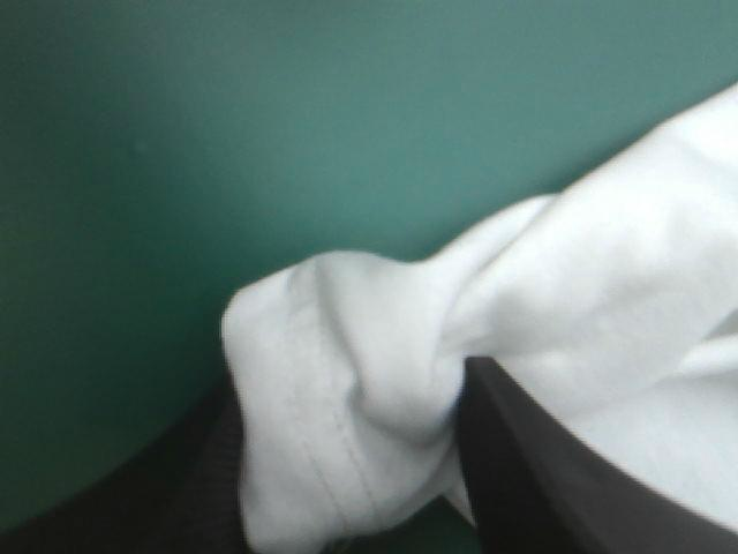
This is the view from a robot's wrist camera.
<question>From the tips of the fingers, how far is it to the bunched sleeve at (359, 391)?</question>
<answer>1.2 cm</answer>
